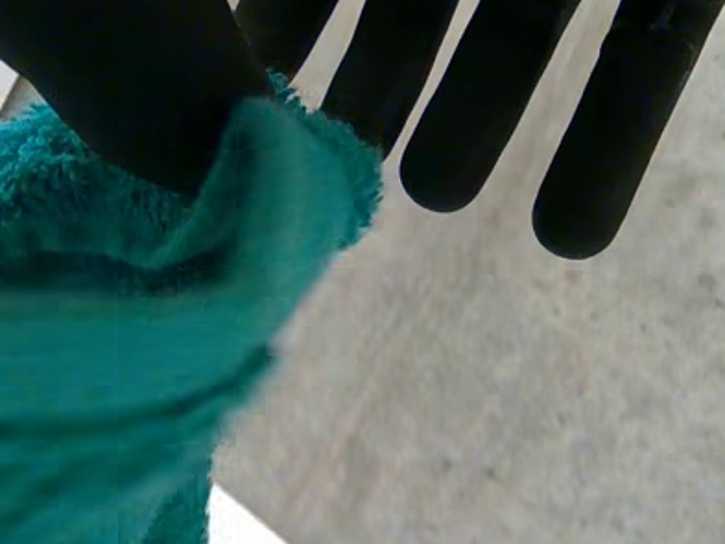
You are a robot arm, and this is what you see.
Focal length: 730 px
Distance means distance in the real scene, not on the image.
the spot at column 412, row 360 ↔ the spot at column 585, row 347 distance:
0.15 metres.
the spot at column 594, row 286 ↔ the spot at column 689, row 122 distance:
0.16 metres.
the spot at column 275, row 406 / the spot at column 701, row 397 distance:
0.38 metres.
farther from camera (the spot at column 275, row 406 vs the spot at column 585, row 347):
The spot at column 275, row 406.
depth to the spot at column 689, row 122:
0.60 metres.
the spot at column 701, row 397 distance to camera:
0.59 metres.
